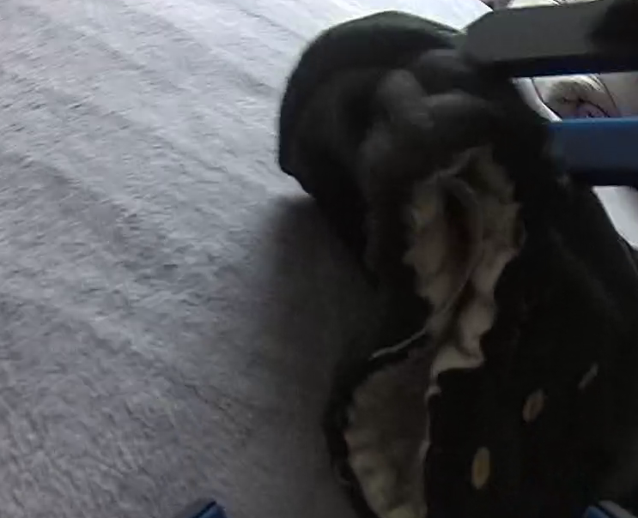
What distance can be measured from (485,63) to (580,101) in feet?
2.771

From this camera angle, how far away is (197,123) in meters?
0.294

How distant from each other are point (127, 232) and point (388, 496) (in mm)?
123

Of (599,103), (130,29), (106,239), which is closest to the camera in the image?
(106,239)

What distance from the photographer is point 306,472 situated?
7.09 inches

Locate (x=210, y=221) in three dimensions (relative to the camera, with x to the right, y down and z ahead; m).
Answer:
(-0.041, -0.015, 0.244)

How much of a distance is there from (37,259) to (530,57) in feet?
0.484

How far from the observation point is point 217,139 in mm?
294

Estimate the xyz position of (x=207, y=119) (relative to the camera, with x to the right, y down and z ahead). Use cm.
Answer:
(-5.4, -6.8, 30.3)

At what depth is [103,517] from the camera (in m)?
0.137

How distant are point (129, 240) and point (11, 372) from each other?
0.071 m

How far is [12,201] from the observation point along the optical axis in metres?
0.195

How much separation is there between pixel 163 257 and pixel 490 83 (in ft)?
0.410

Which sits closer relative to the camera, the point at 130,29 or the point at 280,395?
the point at 280,395

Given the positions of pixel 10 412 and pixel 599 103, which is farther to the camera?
pixel 599 103

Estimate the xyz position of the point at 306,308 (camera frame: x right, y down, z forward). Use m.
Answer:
(-0.004, 0.018, 0.237)

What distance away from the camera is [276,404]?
0.639ft

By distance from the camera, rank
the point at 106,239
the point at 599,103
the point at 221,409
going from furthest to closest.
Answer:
the point at 599,103, the point at 106,239, the point at 221,409

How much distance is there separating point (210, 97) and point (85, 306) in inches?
6.71

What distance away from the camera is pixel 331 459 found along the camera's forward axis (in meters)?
0.188

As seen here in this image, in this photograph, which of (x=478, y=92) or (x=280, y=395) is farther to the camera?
(x=280, y=395)

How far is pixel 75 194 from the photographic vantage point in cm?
21.4

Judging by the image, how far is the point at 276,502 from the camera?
0.548 ft
